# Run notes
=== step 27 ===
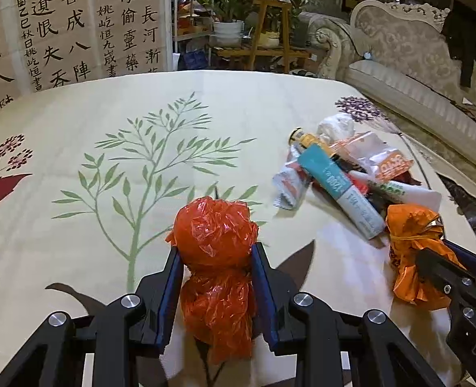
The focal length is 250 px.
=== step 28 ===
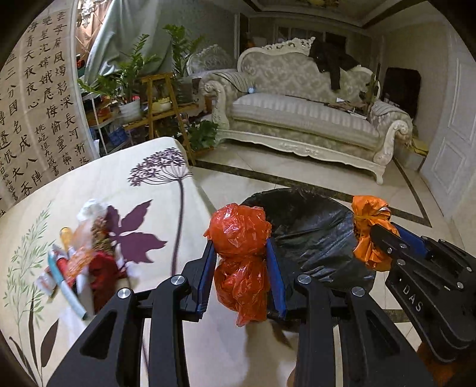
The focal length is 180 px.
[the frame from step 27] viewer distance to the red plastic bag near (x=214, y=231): 105 millimeters
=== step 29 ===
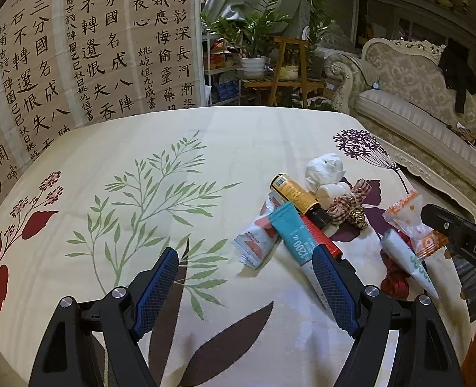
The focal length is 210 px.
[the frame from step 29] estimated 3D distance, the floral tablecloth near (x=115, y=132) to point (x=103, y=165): 121 millimeters
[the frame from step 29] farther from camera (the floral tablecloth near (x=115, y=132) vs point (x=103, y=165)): the floral tablecloth near (x=115, y=132)
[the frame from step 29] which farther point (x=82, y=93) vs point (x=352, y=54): point (x=352, y=54)
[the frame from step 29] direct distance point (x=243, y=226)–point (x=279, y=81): 1126 millimeters
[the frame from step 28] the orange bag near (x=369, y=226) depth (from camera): 144 millimeters
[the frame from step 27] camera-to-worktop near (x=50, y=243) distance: 150 millimeters
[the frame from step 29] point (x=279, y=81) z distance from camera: 1057 millimeters
